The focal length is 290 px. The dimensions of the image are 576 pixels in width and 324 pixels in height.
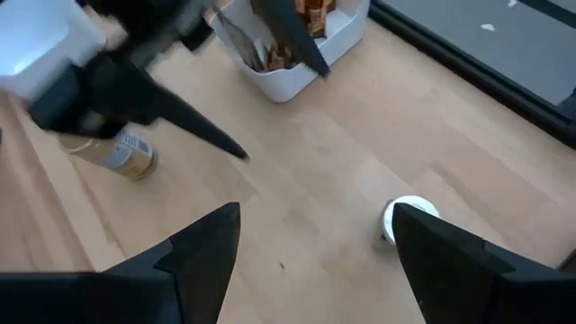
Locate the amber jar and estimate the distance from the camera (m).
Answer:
(121,155), 0.364 m

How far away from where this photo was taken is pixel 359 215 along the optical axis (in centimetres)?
34.5

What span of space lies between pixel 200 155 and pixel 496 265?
39.7 centimetres

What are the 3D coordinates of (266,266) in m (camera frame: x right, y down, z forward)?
(-0.027, 0.123, 0.345)

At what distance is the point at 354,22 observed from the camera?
37.9 cm

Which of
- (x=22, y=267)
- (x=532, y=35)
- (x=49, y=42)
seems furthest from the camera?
(x=49, y=42)

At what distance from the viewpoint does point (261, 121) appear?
1.362ft

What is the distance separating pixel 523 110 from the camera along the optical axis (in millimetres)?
343

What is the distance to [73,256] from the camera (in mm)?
402

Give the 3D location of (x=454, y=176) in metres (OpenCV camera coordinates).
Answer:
(0.193, 0.016, 0.338)

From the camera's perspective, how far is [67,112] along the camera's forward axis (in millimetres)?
144

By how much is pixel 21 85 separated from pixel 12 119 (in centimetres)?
8.5

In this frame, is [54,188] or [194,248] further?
[54,188]

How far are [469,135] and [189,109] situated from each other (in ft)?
1.103

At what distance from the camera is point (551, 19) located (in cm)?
37.4

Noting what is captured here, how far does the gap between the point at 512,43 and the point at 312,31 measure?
262 mm

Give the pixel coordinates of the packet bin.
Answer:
(288, 54)

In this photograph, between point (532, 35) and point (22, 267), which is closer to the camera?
point (532, 35)

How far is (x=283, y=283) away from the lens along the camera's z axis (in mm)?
336
